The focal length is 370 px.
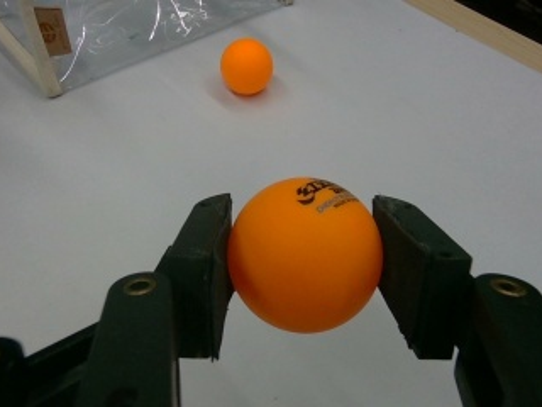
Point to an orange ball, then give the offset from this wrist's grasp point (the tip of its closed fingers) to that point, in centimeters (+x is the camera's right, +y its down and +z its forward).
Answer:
(304, 253), offset (-0.3, 0.3, -4.6)

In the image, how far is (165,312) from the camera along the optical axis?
0.058 m

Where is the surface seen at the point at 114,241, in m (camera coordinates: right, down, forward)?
(-0.089, 0.022, 0.210)

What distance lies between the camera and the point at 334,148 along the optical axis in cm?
26.3

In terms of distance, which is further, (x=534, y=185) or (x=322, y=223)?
(x=534, y=185)

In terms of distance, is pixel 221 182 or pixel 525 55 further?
pixel 525 55

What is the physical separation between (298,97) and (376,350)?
193 millimetres

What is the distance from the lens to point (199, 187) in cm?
23.6

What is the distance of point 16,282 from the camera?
0.633 ft

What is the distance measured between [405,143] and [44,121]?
260 mm

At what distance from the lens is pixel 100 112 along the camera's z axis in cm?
26.9

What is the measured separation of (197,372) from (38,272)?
102mm

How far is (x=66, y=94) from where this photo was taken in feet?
0.909

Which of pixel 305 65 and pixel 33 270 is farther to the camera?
pixel 305 65

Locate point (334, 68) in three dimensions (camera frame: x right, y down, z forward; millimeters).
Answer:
(55, -116, 317)

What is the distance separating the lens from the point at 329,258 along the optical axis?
0.067m

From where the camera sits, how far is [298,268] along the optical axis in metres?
0.066

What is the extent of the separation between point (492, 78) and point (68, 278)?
0.361 m
